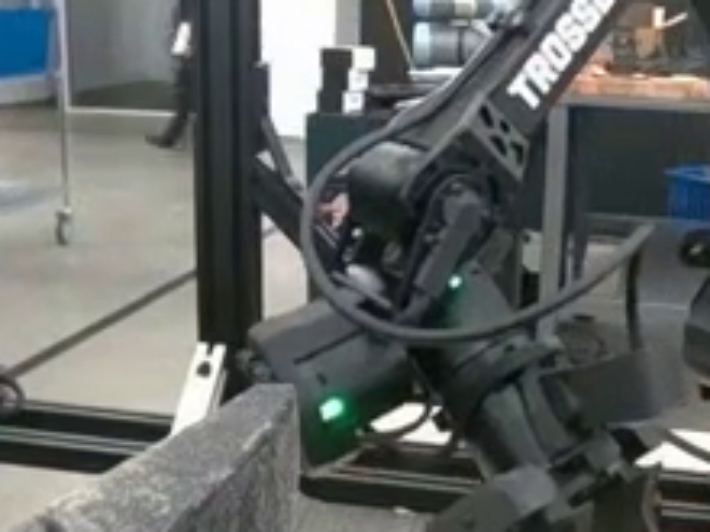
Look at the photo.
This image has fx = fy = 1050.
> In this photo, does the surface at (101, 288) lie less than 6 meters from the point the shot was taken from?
Yes.
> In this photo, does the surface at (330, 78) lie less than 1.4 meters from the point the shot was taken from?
No.
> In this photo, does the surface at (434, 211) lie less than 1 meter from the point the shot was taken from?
Yes.
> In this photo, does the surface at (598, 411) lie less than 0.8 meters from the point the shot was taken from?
Yes.
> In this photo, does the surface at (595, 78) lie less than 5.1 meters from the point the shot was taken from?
Yes.
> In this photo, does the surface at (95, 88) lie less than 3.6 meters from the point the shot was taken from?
No.
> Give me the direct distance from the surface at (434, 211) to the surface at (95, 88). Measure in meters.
4.35
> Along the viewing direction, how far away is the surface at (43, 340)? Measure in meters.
3.11
